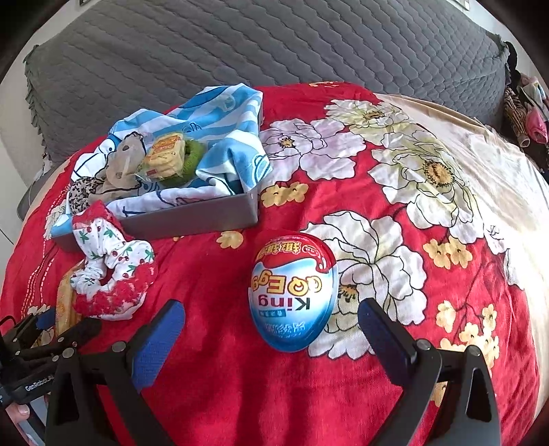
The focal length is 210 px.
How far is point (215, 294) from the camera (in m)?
0.141
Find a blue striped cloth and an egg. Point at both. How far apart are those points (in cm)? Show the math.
Blue striped cloth: pixel (220, 116), depth ≈ 27.9 cm
Egg: pixel (292, 291), depth ≈ 9.9 cm
Difference across the image ≈ 23.3 cm
Depth difference = 27.9 − 9.9 = 18.0 cm
Straight-line distance = √(difference across the image² + depth difference²) = √(23.3² + 18.0²) = 29.4 cm
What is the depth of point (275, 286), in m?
0.101
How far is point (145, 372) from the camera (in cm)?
6.0
